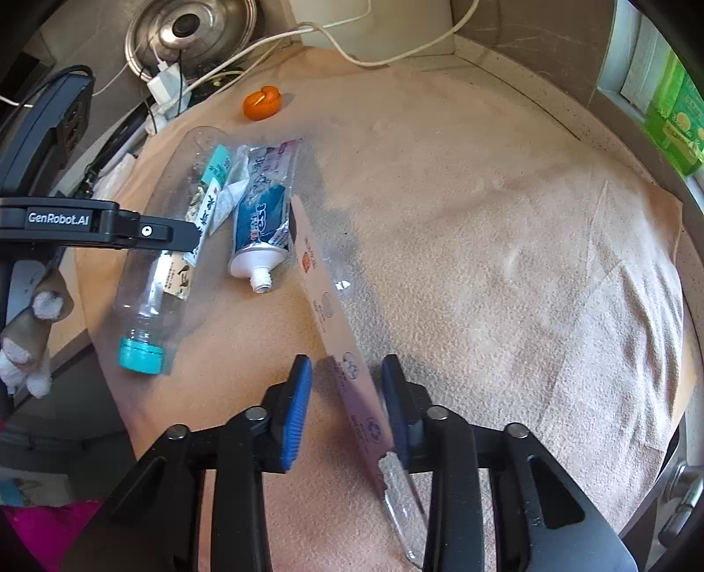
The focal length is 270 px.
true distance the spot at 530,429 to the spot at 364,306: 11.1 cm
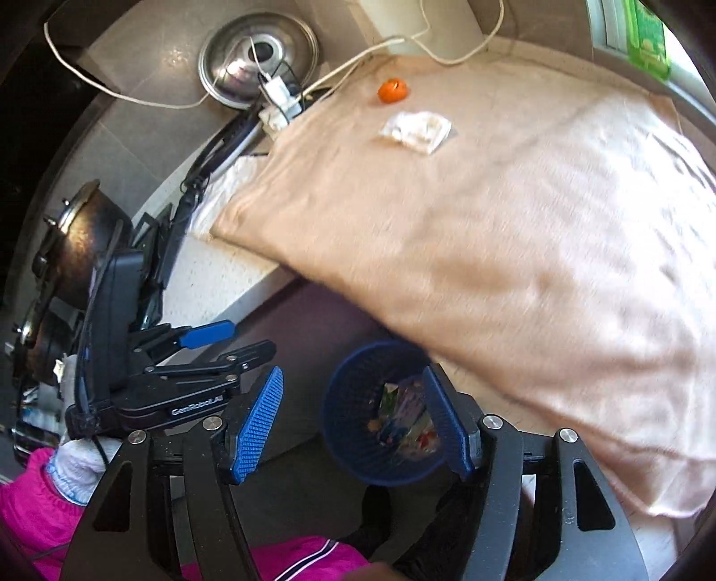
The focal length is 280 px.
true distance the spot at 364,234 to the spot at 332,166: 12.7 cm
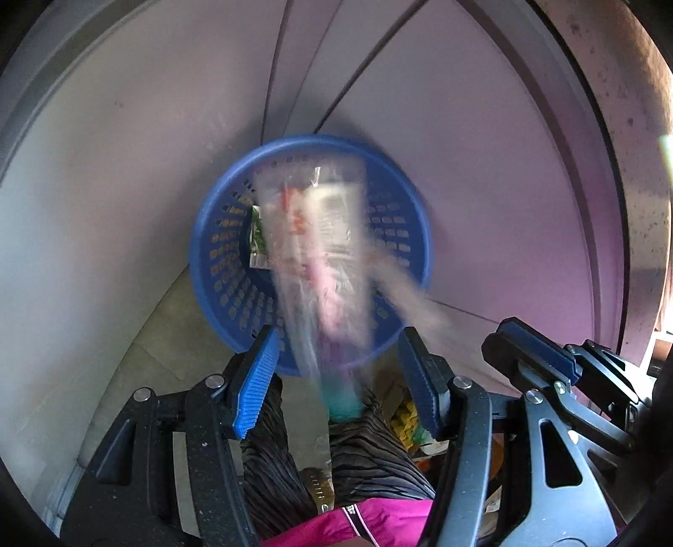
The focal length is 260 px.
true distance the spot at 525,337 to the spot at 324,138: 22.5 cm
